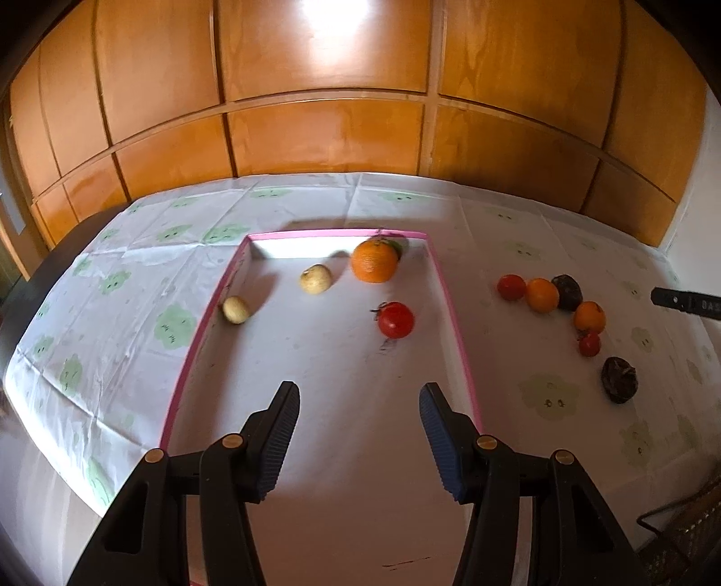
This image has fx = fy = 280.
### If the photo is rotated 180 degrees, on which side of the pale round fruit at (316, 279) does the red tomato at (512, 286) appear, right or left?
Left

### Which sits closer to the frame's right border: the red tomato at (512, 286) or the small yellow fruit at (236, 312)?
The red tomato

